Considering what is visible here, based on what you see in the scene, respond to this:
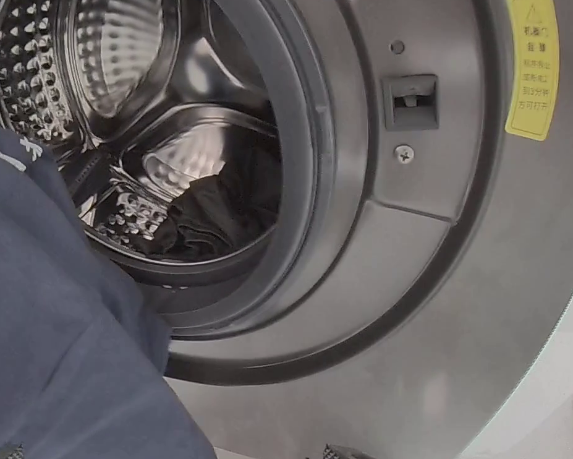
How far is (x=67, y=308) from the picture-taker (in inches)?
4.66

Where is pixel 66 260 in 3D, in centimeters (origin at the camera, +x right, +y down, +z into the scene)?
(-11.0, 1.3, 13.6)

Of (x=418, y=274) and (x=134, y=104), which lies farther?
(x=134, y=104)

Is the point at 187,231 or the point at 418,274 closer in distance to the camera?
the point at 418,274

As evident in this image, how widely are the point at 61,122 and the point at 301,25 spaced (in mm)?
511

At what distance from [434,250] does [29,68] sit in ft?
1.815

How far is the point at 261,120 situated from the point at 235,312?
0.291 metres

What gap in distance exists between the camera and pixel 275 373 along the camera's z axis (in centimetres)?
25.2

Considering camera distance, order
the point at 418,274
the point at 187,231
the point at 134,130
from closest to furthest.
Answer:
the point at 418,274 < the point at 187,231 < the point at 134,130

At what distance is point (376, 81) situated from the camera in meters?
0.128

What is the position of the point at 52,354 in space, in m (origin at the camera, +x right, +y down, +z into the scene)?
(-0.105, 0.057, 0.113)

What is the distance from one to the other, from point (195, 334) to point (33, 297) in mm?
156

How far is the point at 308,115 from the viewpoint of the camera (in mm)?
137

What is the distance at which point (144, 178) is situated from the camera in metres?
0.533

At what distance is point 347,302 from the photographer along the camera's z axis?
19.6 centimetres

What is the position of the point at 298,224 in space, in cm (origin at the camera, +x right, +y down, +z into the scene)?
(0.6, -0.3, 17.0)

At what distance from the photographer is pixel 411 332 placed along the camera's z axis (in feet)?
0.624

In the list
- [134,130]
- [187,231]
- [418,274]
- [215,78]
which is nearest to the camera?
[418,274]

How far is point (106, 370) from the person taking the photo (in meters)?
0.131

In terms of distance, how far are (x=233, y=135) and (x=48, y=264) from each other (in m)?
0.366

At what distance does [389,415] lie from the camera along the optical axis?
249 millimetres

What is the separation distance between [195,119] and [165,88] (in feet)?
0.201

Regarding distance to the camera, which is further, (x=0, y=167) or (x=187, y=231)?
(x=187, y=231)
